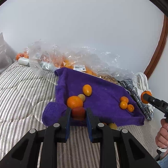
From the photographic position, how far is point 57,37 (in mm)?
353

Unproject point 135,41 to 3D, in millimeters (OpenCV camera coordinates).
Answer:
(381, -314, 426)

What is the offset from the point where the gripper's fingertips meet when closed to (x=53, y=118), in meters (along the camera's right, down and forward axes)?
(-0.046, 0.019, 0.000)

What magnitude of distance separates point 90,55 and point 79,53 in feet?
0.20

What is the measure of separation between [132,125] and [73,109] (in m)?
0.27

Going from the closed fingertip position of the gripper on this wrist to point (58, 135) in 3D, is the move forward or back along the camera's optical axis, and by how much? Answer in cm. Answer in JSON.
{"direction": "back", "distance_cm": 6.4}

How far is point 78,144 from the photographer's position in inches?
4.96

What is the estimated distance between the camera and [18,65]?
249 mm

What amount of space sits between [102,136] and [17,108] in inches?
6.99

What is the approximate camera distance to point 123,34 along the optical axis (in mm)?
392

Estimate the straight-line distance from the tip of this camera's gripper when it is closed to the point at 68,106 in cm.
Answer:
5.5

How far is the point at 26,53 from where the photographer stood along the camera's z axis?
26.4cm

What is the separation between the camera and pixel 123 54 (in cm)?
47.5

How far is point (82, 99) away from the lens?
0.22m

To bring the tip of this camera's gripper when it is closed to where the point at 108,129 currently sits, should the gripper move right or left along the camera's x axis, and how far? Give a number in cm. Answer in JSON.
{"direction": "right", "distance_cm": 3.5}

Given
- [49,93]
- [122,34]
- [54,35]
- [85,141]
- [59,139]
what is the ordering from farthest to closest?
[122,34] > [54,35] > [49,93] > [85,141] > [59,139]

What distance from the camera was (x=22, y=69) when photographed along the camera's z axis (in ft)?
0.78

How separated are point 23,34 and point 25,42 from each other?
0.178ft

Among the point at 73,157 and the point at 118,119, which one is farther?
the point at 118,119

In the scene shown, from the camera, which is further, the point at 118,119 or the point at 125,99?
the point at 125,99

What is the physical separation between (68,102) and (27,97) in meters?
0.11

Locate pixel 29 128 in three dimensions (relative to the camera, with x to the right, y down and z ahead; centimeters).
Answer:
(-10.5, 8.4, 10.9)

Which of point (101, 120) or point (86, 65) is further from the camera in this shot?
point (86, 65)

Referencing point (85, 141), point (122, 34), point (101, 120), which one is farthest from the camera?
point (122, 34)

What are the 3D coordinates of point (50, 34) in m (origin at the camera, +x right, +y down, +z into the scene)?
(-0.172, -0.266, 0.334)

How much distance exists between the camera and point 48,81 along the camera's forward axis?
0.25 meters

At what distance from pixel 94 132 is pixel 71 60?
0.34 meters
